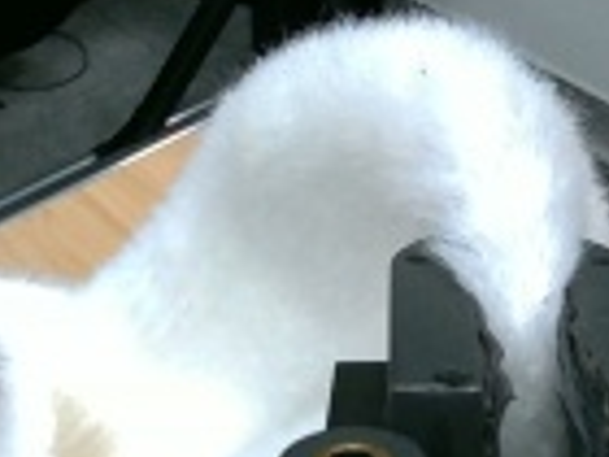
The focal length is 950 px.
### Am I right that the surface at (128, 180) is closer to the camera than the surface at (6, 180), or not? Reply YES or NO.
YES

### camera to the surface at (36, 215) distance pls
Give it in cm. Answer in a sentence.
That's 60 cm.

### Is the surface at (519, 198) farther from the camera than the surface at (132, 115), or is it the other way around? Answer in a sentence.
The surface at (132, 115) sits farther back.

### I'd like the distance from the camera to the surface at (123, 41). Give it in cm. Tell me briefly.
Estimated at 189 cm.

### Depth of the surface at (32, 71) from the viewer in cm? Tell me briefly.
Estimated at 182 cm.

### how far away is the surface at (123, 41) from the surface at (32, 71)
Give it in cm. Tell me briefly.
approx 18 cm

